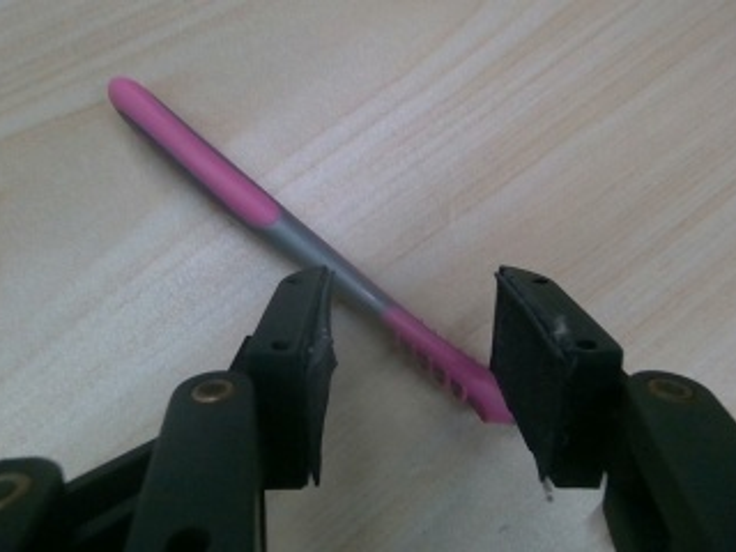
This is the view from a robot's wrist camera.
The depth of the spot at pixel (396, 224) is 13 centimeters.
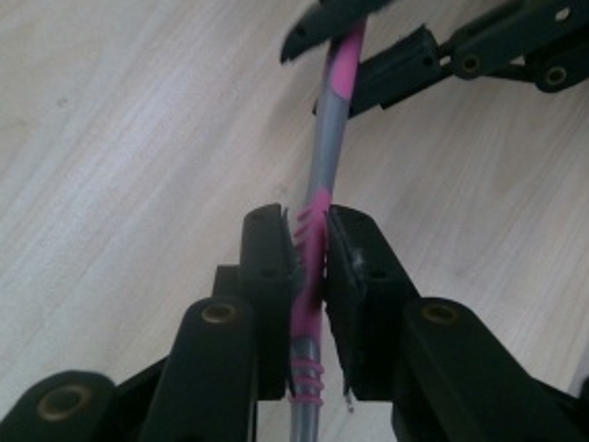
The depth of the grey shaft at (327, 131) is 11 centimeters.
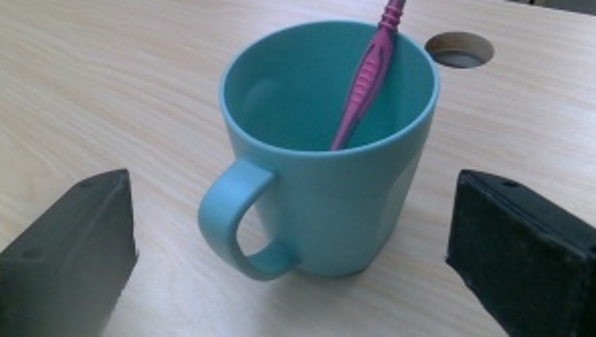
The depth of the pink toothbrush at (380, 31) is 19 centimeters.
